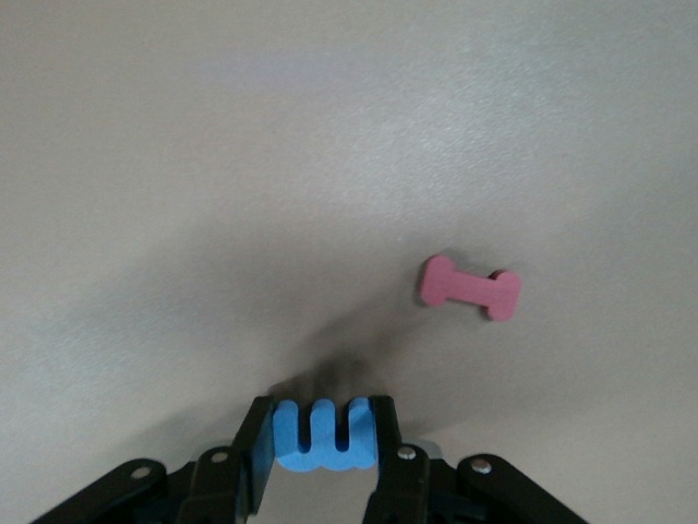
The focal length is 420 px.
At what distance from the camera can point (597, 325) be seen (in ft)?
0.493

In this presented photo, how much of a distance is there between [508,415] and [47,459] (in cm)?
17.9

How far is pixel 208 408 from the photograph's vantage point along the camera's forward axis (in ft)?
0.522

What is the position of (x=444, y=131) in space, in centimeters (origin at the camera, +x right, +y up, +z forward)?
(3.2, 4.5, 14.5)

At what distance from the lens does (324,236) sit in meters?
0.151

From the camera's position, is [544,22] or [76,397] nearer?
[544,22]

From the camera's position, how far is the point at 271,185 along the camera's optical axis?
0.490 ft

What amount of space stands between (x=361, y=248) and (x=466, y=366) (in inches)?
2.27

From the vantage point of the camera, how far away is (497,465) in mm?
107

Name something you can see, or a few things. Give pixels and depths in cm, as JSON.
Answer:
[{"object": "blue letter", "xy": [321, 435], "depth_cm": 14.4}]

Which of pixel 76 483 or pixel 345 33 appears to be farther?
pixel 76 483

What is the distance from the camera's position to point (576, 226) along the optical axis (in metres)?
0.147

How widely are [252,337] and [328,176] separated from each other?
0.065 m

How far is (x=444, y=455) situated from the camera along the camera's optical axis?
158mm

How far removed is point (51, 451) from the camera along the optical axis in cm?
16.4

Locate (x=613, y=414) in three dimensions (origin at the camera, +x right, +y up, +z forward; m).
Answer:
(0.096, -0.055, 0.153)

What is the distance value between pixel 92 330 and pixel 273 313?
0.069 m
